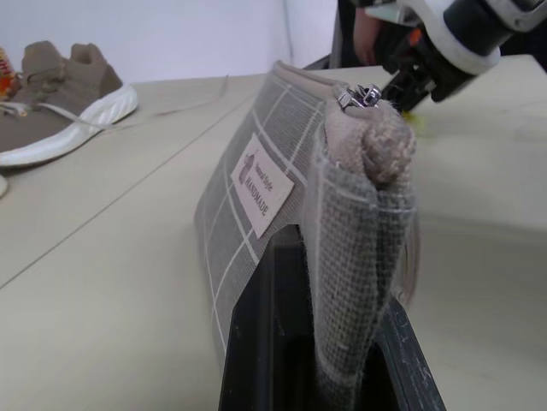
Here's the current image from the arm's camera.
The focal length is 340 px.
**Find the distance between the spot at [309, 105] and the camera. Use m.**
0.129 meters or so.

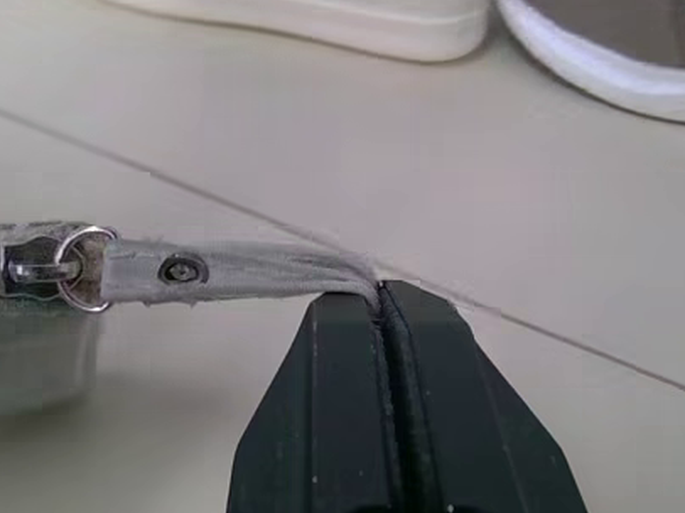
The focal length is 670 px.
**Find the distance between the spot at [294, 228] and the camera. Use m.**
0.259 meters or so.

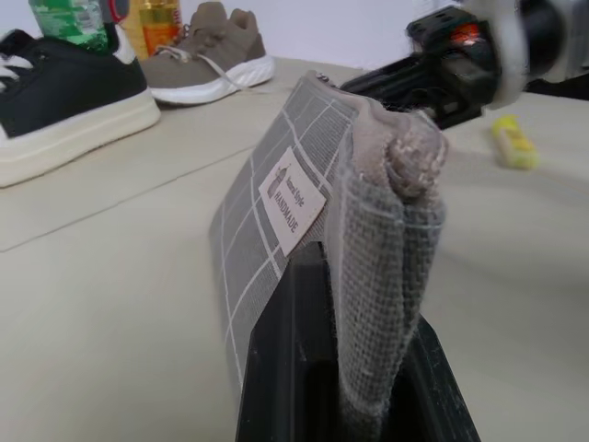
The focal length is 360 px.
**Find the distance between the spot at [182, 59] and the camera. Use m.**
0.477 meters or so.

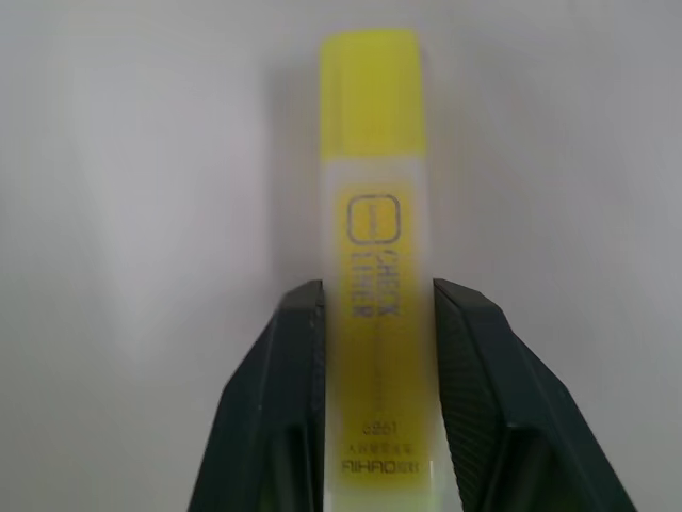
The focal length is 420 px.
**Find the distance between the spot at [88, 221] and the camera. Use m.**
0.111 meters or so.

